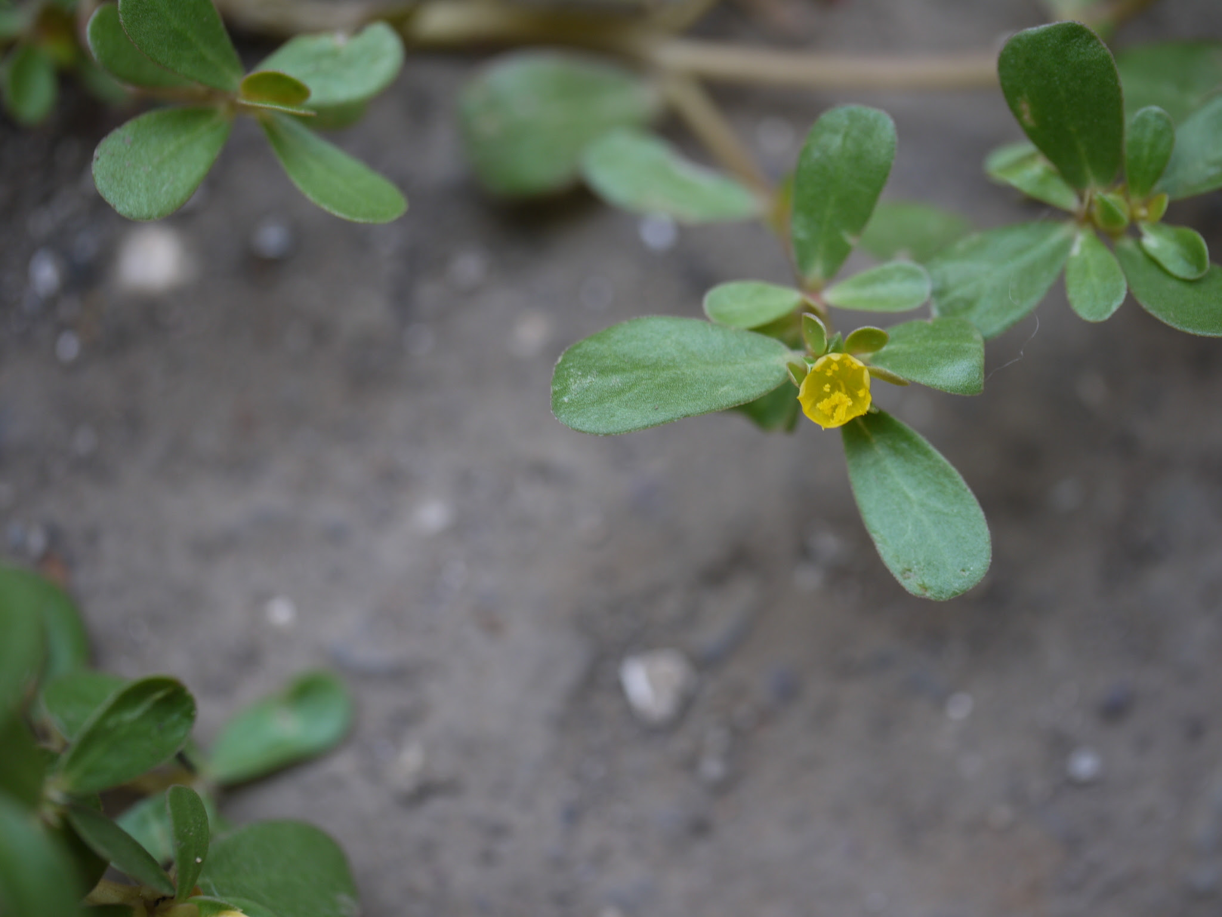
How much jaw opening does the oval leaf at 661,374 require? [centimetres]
0.9 cm
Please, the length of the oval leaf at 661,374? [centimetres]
1.9 cm
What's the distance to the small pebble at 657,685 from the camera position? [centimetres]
15.8 cm
